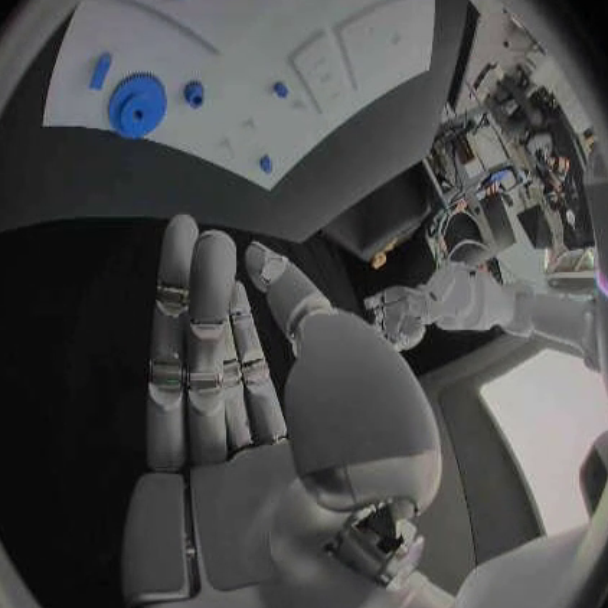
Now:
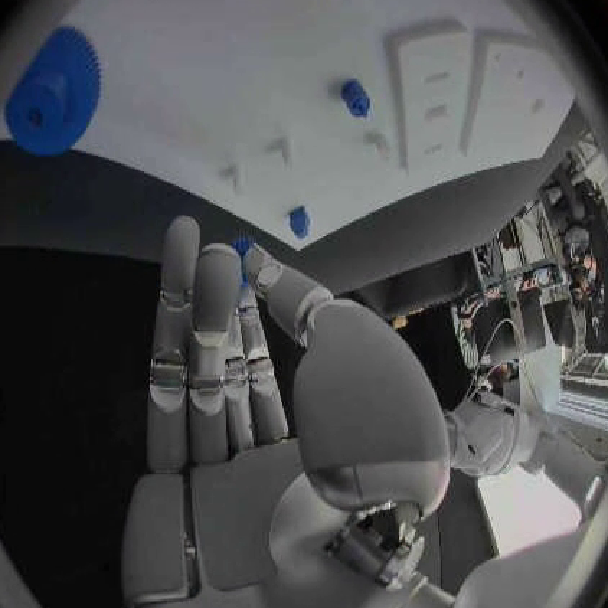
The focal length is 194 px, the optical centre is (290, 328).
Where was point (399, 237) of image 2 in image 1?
[342, 164]
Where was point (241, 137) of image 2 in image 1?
[229, 122]
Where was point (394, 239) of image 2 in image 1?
[338, 167]
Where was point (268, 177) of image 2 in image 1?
[244, 141]
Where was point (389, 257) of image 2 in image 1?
[342, 185]
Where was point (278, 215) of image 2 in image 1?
[253, 163]
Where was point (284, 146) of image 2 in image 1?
[251, 122]
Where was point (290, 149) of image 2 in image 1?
[254, 122]
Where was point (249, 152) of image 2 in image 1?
[234, 129]
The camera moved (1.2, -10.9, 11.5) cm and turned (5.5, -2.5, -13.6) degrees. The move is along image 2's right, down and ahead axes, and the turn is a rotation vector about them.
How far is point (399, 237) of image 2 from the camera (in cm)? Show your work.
Same point in image 1: (342, 164)
Lens distortion: too large to triangulate
Depth by eye ≈ 31.4 cm
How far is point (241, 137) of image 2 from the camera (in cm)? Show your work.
Same point in image 1: (229, 122)
Lens distortion: too large to triangulate
Depth by eye ≈ 10.2 cm
